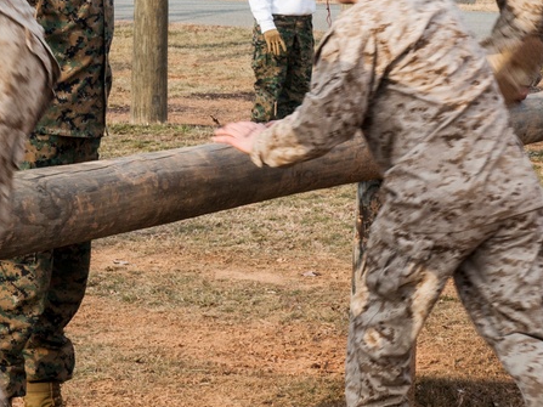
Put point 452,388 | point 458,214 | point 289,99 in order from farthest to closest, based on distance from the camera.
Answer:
1. point 289,99
2. point 452,388
3. point 458,214

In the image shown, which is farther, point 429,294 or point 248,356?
point 248,356

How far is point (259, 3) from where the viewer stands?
1025 cm

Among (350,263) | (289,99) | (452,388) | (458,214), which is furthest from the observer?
(289,99)

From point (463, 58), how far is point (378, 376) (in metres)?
0.94

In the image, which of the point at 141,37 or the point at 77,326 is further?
the point at 141,37

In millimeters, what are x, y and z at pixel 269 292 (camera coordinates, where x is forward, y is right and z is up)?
(7269, -13, -412)

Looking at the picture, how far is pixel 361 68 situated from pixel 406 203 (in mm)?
415

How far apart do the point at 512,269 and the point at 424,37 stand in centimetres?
72

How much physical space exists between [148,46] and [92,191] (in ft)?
23.2

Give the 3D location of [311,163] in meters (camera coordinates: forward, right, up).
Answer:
(5.22, 0.13, 0.13)

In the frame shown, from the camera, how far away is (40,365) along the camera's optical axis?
4.82 meters

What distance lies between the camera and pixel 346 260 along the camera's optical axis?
313 inches

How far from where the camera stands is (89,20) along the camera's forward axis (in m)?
4.77

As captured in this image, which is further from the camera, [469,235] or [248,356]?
[248,356]

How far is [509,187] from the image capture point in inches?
174

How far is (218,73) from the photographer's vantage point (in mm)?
14950

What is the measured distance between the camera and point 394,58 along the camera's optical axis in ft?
14.1

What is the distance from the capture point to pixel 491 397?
592cm

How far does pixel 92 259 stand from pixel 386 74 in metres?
3.70

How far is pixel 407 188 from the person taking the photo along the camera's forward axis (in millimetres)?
4398

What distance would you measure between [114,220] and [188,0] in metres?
18.6

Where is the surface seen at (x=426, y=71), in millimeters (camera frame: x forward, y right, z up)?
(4320, 429, 367)
